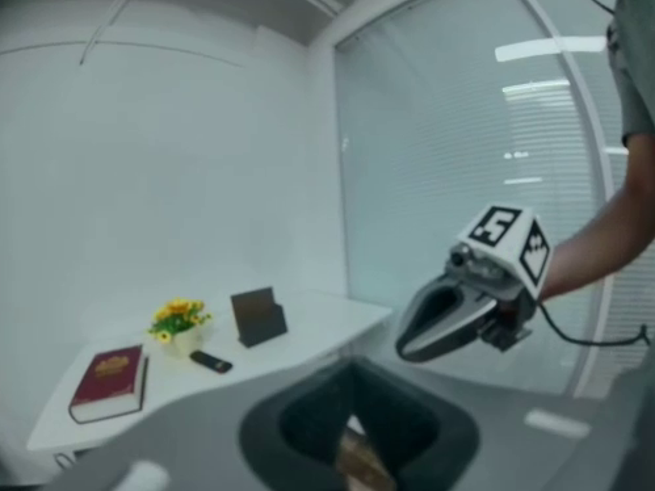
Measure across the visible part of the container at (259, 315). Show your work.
Physical span ~ 16.1 cm
Edges: (235, 322), (283, 311)
Apparent span = sqrt((283 - 235)**2 + (322 - 311)**2) = 49 px
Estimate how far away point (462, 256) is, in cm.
20.1
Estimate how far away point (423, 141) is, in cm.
72.6
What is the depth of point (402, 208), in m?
0.827
